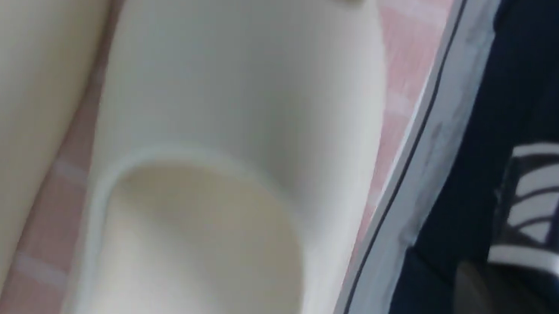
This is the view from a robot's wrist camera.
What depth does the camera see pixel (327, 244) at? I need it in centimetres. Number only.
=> 22.5
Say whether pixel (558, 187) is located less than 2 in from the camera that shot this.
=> no
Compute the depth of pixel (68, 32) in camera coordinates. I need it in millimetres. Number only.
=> 242
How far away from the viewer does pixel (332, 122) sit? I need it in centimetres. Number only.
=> 23.5
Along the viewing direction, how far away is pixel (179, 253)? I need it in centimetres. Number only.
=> 26.4
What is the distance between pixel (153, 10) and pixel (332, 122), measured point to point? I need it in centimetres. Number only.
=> 7.4
